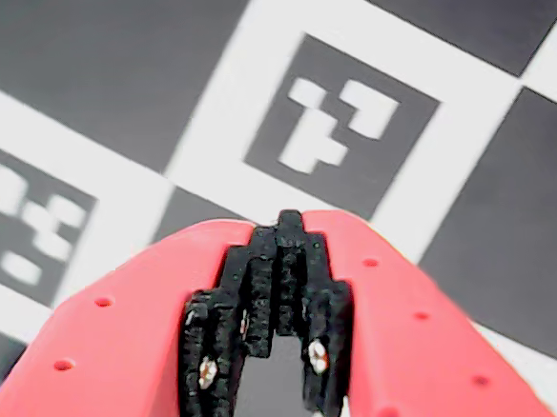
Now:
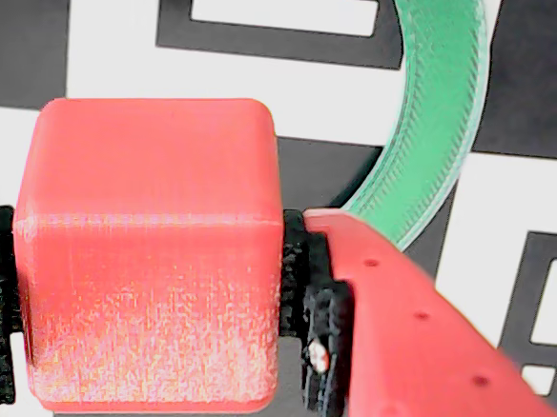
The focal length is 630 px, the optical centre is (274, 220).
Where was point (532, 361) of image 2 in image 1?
out of view
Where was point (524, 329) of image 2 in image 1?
out of view
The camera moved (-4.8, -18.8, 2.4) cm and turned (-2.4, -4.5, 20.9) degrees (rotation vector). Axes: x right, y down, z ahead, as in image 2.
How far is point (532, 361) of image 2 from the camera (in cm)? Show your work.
Match in image 1: out of view, so can't triangulate
Depth by eye: about 9.1 cm
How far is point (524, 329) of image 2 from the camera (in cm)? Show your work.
Match in image 1: out of view, so can't triangulate
Depth by eye: about 8.9 cm
